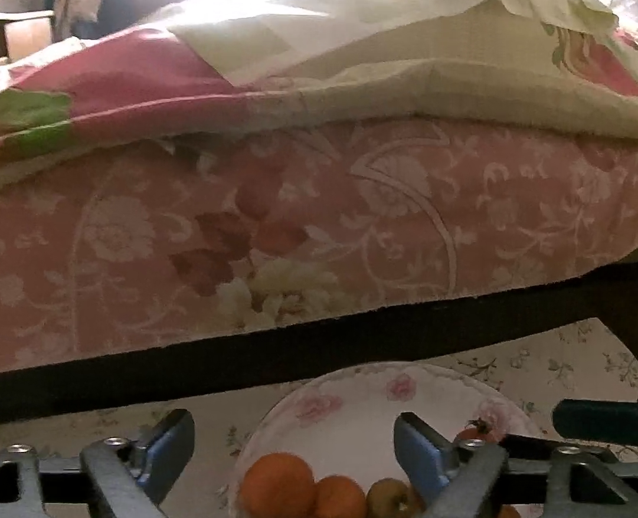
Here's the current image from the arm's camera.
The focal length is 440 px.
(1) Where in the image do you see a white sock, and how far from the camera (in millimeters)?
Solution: Not found.
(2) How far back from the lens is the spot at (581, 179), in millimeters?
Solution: Approx. 285mm.
